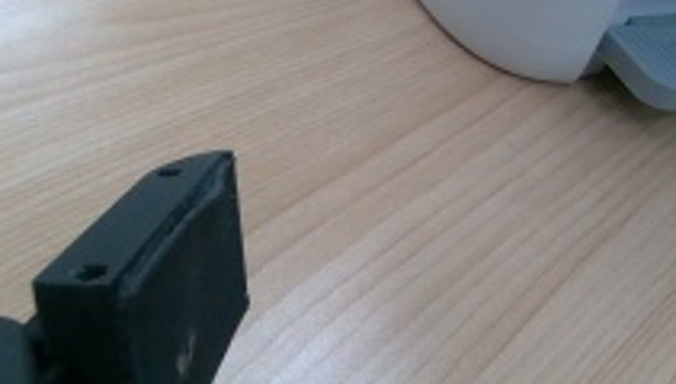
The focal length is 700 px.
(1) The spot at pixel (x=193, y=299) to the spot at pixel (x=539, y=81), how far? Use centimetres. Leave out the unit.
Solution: 20.5
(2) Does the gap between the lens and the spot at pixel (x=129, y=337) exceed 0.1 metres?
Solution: nope
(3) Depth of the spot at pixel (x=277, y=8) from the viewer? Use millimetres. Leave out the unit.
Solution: 277
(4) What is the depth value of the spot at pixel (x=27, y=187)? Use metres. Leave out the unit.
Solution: 0.212
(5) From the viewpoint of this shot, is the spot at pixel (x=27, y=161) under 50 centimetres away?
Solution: yep
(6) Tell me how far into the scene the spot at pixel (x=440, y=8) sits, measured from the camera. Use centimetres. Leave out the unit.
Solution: 27.3
